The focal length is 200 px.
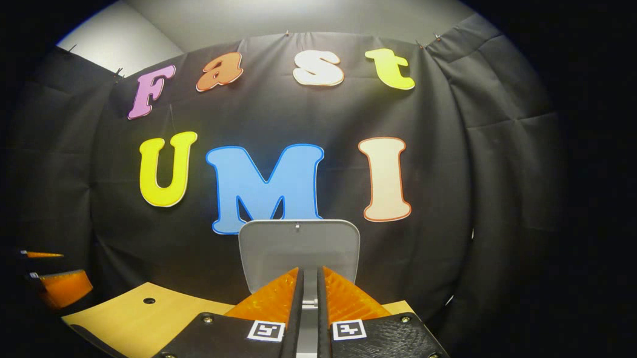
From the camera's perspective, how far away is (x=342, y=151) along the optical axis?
612mm

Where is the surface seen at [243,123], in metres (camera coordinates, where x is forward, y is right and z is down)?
(0.574, -0.241, -0.205)

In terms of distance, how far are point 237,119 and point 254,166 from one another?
0.665 feet

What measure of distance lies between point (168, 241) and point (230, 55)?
877 millimetres

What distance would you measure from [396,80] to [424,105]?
0.566ft

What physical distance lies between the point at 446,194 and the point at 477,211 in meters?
0.170

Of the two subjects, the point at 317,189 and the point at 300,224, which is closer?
the point at 300,224

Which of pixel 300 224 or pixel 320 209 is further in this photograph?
pixel 320 209

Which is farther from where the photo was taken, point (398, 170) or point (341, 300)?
point (398, 170)

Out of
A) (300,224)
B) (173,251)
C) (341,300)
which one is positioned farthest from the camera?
(173,251)

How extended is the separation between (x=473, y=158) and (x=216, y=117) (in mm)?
995

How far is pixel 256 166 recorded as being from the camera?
554 mm

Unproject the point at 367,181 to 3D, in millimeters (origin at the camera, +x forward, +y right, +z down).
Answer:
(608, 157, 8)

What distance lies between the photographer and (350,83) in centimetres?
66.9

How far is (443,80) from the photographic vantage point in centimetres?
71.6

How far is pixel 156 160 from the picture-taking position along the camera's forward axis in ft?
1.733

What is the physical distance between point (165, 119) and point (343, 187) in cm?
73.3

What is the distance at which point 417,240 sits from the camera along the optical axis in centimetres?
60.2

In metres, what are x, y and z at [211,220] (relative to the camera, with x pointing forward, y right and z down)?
(0.533, -0.338, 0.146)

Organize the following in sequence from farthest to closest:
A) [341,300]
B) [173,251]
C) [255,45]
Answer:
[255,45] > [173,251] > [341,300]

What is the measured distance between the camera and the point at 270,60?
61.9cm

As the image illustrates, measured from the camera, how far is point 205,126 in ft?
1.842

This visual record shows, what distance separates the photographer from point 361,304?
0.080m
